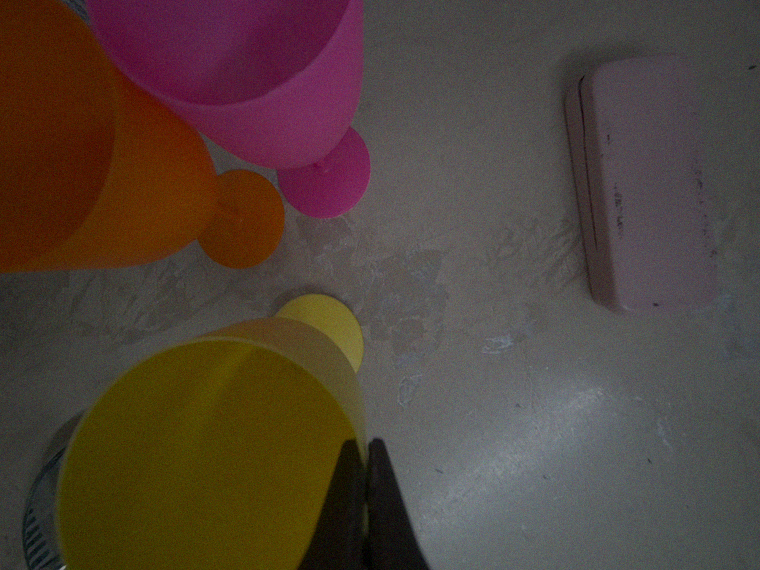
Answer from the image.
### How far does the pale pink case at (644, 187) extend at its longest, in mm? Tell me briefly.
Roughly 164 mm at its longest.

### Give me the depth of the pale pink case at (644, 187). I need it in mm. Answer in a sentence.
The camera is 215 mm from the pale pink case at (644, 187).

